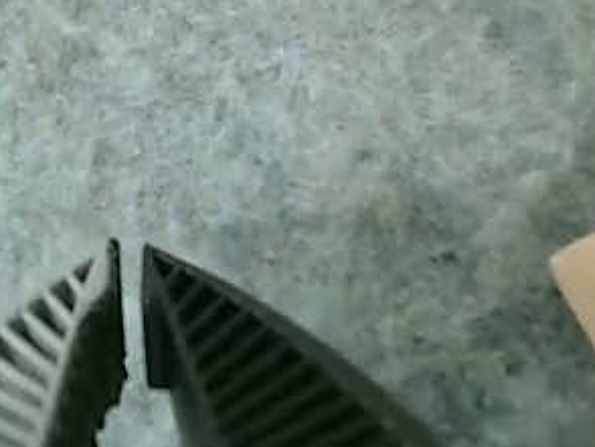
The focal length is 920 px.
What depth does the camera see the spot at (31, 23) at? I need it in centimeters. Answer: About 16.6 cm.
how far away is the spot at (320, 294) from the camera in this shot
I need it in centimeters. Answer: Around 15.5 cm.
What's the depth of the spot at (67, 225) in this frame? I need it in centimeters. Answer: Close to 16.1 cm.
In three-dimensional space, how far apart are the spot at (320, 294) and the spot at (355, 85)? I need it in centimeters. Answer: Approximately 3.6 cm.
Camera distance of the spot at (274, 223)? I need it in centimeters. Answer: Roughly 15.7 cm from the viewpoint.
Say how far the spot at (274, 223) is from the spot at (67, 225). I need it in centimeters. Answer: Around 3.7 cm, point to point.
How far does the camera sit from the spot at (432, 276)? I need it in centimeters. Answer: Estimated at 15.4 cm.
